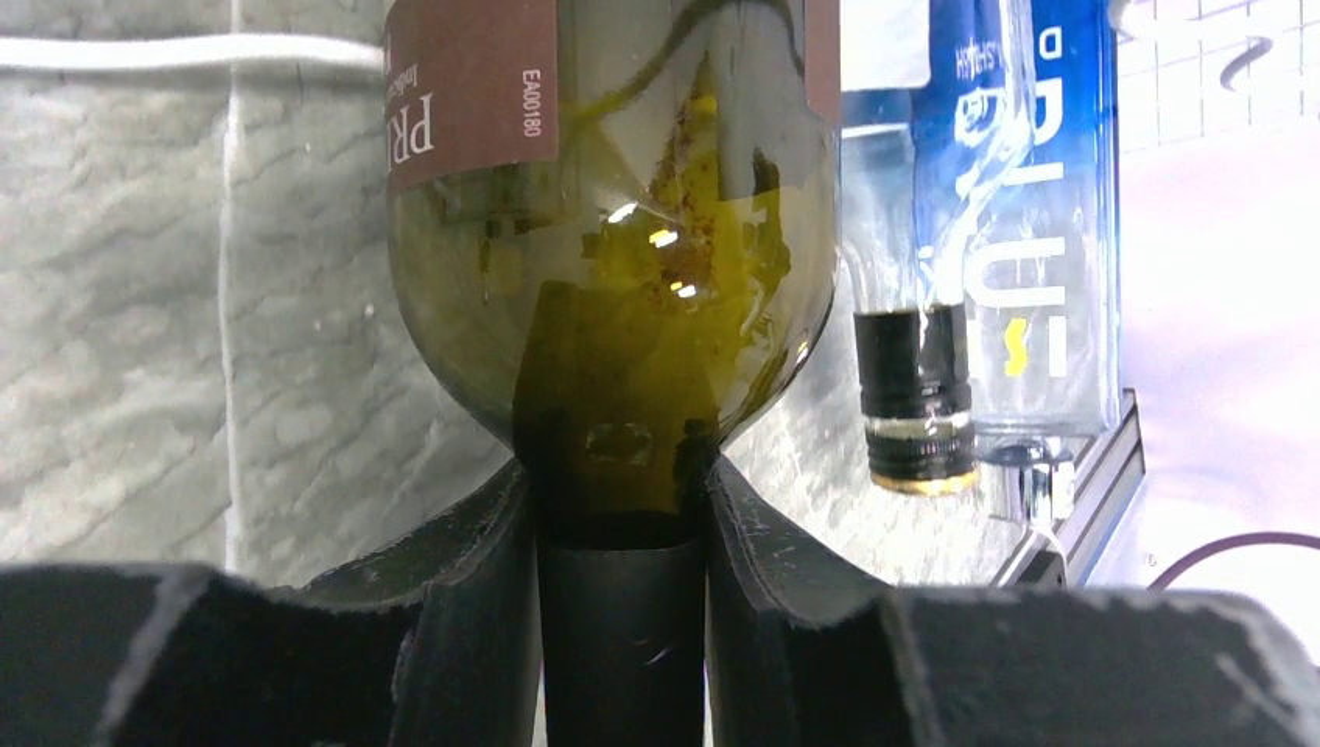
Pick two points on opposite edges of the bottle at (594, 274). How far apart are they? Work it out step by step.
Physical span ≈ 6.7 cm
Edges: (393, 274), (833, 274)
Apparent span = 833 - 393 = 440 px
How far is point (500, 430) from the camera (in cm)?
10.2
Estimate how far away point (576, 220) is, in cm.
8.3
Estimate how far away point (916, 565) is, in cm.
28.4
